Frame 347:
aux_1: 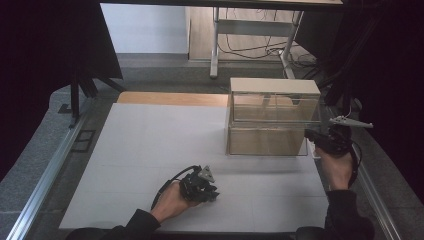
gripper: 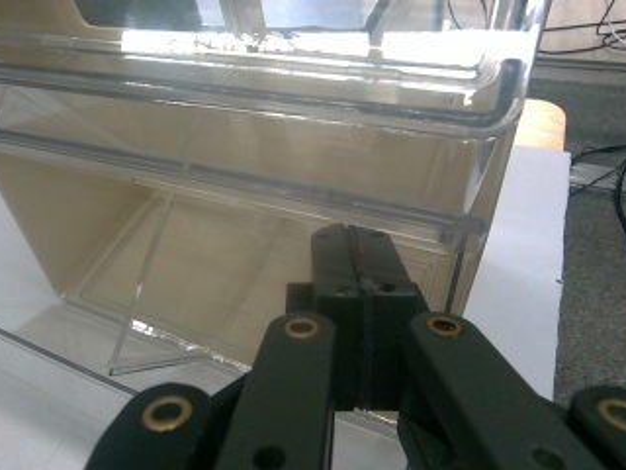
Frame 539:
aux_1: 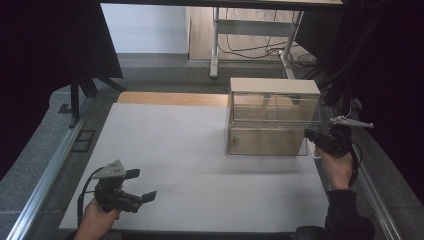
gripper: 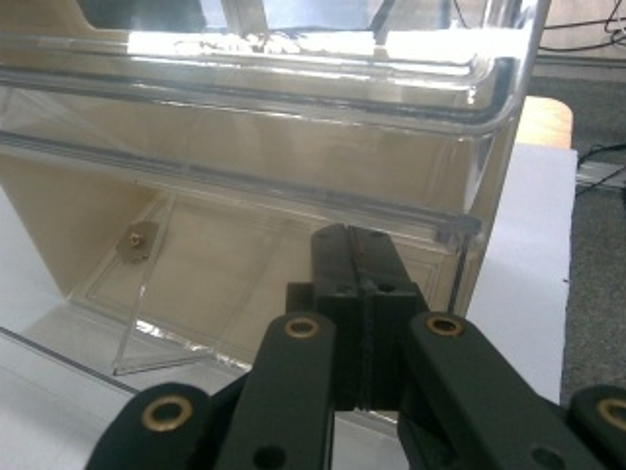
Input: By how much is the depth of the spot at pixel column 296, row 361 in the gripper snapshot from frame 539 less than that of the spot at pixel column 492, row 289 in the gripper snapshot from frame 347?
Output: 21.0 centimeters
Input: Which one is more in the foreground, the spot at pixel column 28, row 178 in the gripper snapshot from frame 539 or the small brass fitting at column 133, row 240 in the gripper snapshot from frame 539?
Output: the spot at pixel column 28, row 178 in the gripper snapshot from frame 539
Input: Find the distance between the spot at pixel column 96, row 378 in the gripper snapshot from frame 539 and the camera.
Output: 26.4 centimeters
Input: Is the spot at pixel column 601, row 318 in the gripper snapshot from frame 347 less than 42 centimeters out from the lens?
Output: no
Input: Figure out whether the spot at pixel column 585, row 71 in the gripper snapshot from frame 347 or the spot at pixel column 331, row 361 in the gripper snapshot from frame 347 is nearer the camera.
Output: the spot at pixel column 331, row 361 in the gripper snapshot from frame 347
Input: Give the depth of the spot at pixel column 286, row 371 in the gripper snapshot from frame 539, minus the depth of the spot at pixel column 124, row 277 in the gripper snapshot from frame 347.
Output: -24.6 centimeters
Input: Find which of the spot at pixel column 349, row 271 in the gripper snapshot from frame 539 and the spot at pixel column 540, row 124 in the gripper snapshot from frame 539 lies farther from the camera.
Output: the spot at pixel column 540, row 124 in the gripper snapshot from frame 539
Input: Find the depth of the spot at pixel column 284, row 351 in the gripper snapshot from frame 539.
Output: 6.8 centimeters
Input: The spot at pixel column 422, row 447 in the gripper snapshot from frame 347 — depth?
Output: 6.7 centimeters
